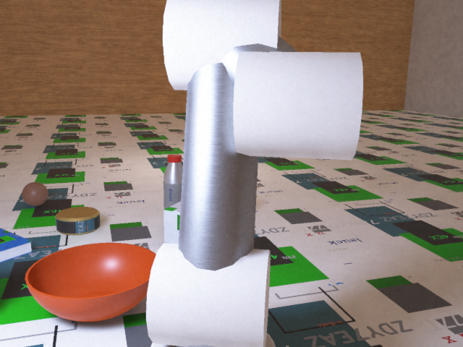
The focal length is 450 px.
Input: Please tell me the depth of the spot at pixel 30,337 as seen from the camera.
Output: 54 centimeters
Input: From the camera, how far is the spot at pixel 95,198?
Output: 113 centimeters
Input: Which of these is closer to the viewer: the can at 77,220 or the ball at 35,194?
Output: The can
Input: Which one is less deep in the scene, the bowl at 91,280 or the spot at pixel 286,91?
Output: The spot at pixel 286,91
Input: camera to the spot at pixel 2,284 distance pls
Output: 67 centimeters
Input: Say how far the can at 77,220 is from the ball at 35,194.
Output: 23 centimeters
Input: What's the depth of the spot at pixel 77,115 in this frame?
Output: 311 centimeters
